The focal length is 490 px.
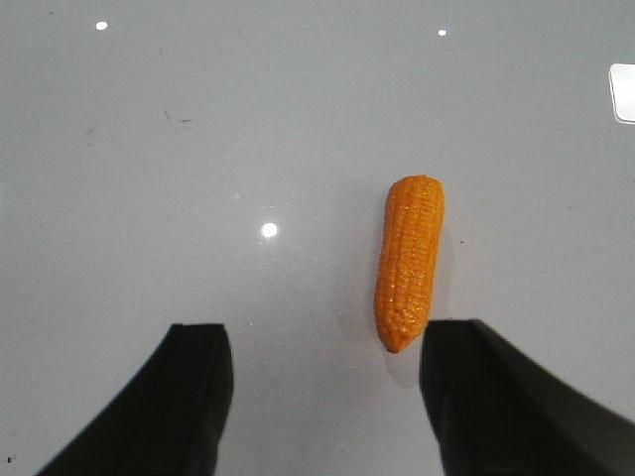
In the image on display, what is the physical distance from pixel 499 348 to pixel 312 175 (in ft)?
1.121

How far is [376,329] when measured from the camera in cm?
35.5

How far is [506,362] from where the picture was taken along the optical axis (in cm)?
9.2

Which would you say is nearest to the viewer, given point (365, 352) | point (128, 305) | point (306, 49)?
point (365, 352)

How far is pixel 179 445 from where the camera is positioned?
0.077 meters

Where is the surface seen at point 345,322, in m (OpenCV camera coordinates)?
(0.023, 0.071, 0.359)

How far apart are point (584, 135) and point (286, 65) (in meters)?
0.289

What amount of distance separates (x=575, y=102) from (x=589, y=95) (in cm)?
1.7

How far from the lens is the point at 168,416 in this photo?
83mm

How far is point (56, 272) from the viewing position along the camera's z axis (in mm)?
392

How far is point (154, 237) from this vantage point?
404 millimetres

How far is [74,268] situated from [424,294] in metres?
0.273

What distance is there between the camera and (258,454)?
0.317 m

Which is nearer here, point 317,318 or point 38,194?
point 317,318

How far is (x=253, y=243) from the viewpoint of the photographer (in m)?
0.397

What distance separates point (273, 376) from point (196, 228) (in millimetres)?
140

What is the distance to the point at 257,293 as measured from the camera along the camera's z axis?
1.229ft

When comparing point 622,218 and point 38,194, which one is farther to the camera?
point 38,194

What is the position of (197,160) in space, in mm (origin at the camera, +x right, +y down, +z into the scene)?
(-106, -60, 445)

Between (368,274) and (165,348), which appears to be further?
(368,274)

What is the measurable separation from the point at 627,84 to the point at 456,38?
0.165 meters

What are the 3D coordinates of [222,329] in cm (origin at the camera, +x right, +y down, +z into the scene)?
(-2.1, 2.3, 11.0)

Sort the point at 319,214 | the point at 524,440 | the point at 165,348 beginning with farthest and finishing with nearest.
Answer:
the point at 319,214, the point at 165,348, the point at 524,440
